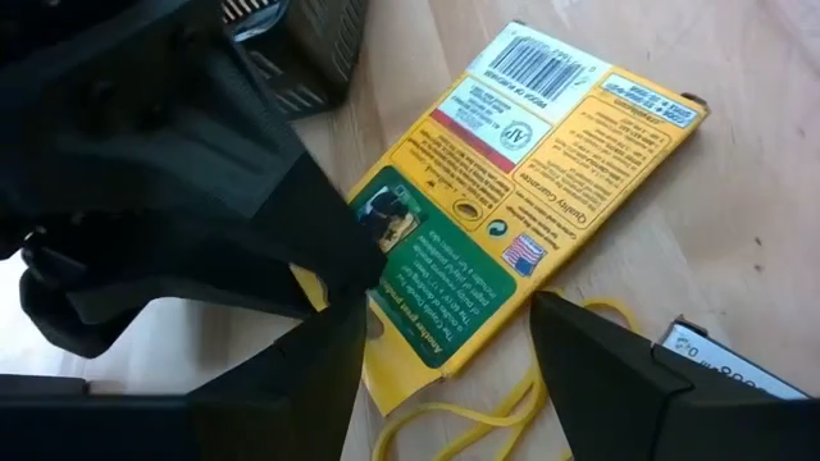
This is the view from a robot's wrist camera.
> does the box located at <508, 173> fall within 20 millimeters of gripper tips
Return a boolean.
false
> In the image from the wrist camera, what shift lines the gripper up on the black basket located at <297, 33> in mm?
left by 50, up by 72
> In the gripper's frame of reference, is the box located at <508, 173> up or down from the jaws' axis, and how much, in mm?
up by 31
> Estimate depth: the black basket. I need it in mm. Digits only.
141
